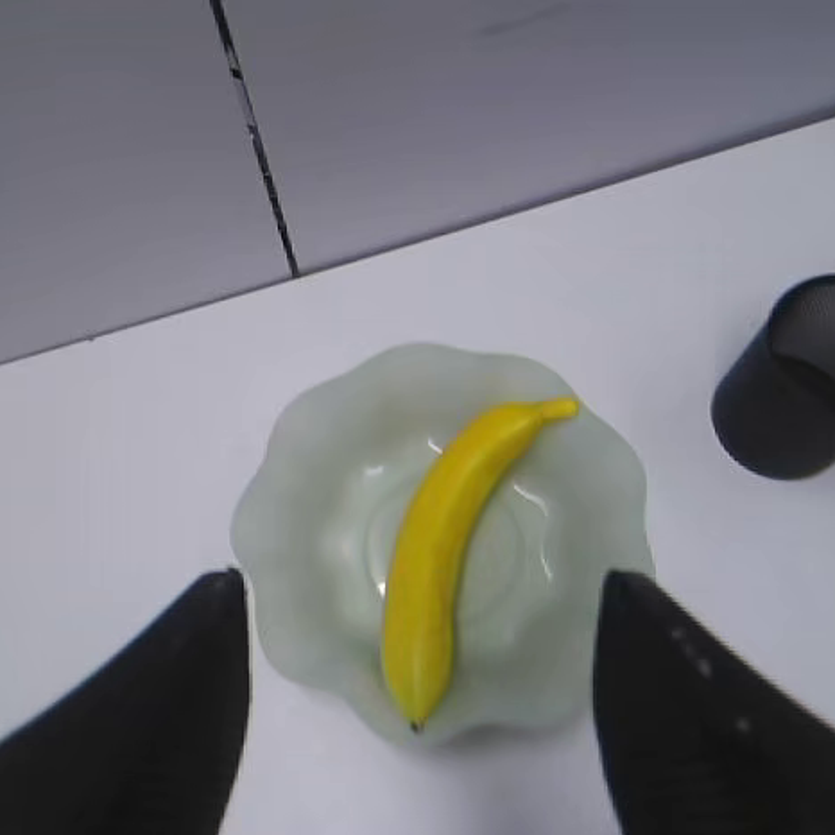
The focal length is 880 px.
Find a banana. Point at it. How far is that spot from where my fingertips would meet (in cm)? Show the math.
Where the fingertips would meet: pixel (420, 654), depth ≈ 12.0 cm
Banana: pixel (443, 540), depth ≈ 46.7 cm
Forward = object depth - fingertip depth = 46.7 - 12.0 = 34.7 cm
Right of the fingertips ≈ 2.0 cm
Down from the fingertips ≈ 4.2 cm
Distance = √(forward² + right² + down²) = √(34.7² + 2.0² + 4.2²) = 35.0 cm
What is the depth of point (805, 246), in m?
0.573
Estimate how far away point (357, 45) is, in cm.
42.5
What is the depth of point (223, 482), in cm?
52.8
